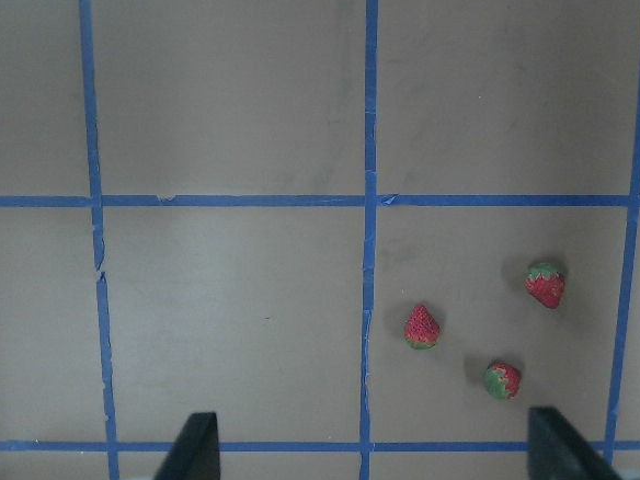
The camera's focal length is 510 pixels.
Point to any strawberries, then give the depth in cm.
(422, 327), 44.5 cm

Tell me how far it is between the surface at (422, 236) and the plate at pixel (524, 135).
No plate visible.

